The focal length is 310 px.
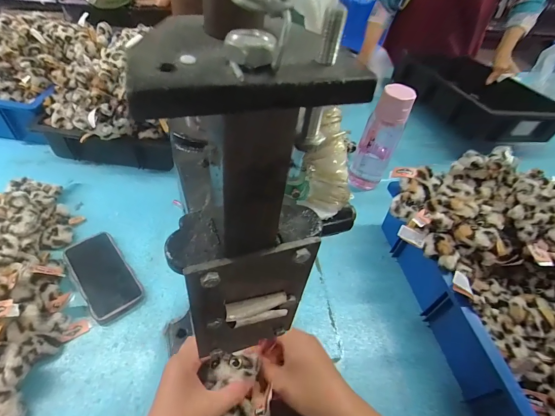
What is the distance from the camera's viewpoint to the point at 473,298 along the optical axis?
0.442m

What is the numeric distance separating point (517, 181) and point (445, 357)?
326 mm

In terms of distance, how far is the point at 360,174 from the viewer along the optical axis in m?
0.738

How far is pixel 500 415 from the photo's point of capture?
486mm

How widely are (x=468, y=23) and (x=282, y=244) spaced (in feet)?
5.048

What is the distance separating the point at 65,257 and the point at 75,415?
258 millimetres

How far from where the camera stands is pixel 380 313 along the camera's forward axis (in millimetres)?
546

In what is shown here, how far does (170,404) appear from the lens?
30.7 centimetres

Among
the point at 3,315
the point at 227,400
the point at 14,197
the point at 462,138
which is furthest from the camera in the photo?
the point at 462,138

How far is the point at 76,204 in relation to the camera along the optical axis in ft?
2.033

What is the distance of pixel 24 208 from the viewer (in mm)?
531

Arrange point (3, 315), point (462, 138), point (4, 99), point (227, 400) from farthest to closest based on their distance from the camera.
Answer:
1. point (462, 138)
2. point (4, 99)
3. point (3, 315)
4. point (227, 400)

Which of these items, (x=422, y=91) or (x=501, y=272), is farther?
(x=422, y=91)

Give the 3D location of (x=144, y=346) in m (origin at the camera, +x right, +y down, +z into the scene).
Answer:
(-0.199, 0.207, 0.455)

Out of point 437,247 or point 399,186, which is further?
point 399,186

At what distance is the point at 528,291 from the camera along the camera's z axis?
52.4 centimetres

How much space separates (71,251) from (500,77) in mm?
1341

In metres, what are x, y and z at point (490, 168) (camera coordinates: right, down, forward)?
(0.368, -0.069, 0.559)

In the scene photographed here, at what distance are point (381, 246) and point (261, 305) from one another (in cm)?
51.0

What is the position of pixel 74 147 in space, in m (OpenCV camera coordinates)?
(-0.442, -0.132, 0.656)

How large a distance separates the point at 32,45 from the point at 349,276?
3.036 ft

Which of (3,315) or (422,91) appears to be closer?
(3,315)

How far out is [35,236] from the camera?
52.4 centimetres
